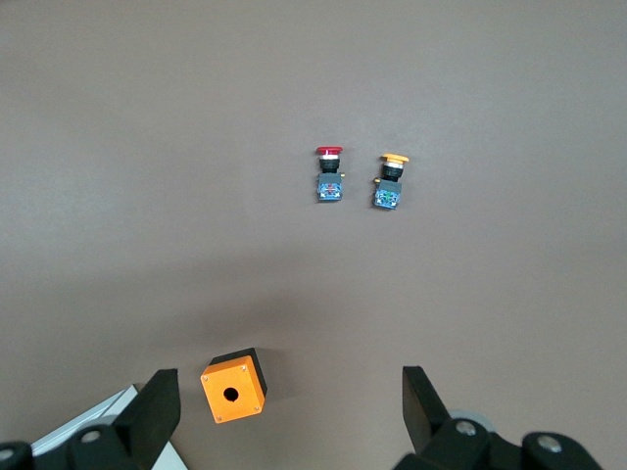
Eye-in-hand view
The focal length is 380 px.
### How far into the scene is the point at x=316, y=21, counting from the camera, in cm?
54.5

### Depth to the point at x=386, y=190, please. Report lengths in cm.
54.6

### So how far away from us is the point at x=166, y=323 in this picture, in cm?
60.1

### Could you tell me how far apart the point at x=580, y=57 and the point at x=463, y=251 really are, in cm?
32.2

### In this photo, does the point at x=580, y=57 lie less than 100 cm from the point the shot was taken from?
Yep

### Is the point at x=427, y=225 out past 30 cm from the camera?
Yep

